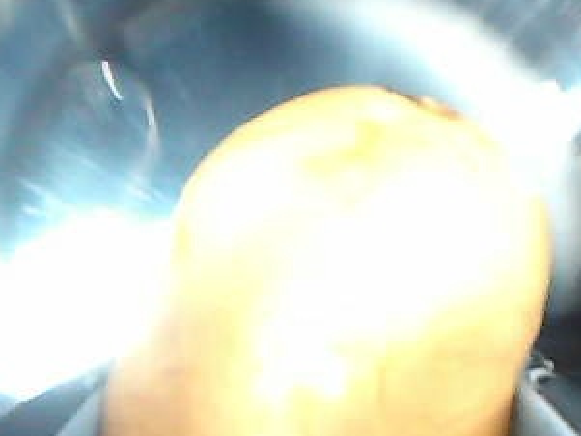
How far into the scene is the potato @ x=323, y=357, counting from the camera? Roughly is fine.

Around 96 mm

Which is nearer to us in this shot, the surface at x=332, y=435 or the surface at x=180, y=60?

The surface at x=332, y=435

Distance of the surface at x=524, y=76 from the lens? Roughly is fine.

Around 209 mm

